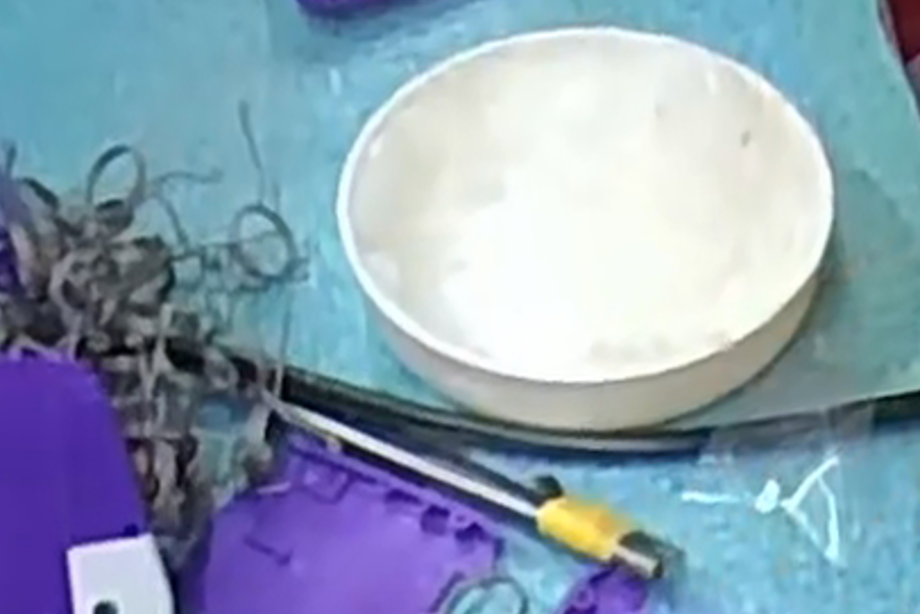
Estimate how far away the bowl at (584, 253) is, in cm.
39.5
